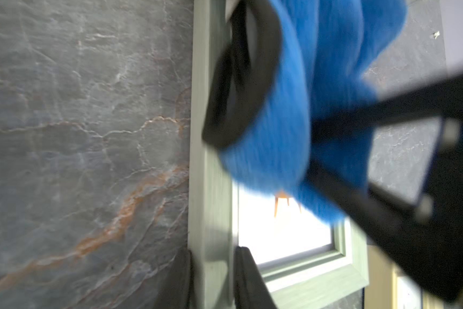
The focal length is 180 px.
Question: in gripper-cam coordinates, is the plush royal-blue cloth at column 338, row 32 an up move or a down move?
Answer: Should be up.

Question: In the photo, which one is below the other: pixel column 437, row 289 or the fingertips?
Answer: Pixel column 437, row 289 appears below the fingertips in the photo.

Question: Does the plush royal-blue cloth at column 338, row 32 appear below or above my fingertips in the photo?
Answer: The plush royal-blue cloth at column 338, row 32 appears above the fingertips in the photo.

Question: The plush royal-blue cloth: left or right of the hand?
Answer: It's right for the plush royal-blue cloth.

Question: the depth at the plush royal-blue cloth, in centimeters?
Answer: Estimated at 8cm.

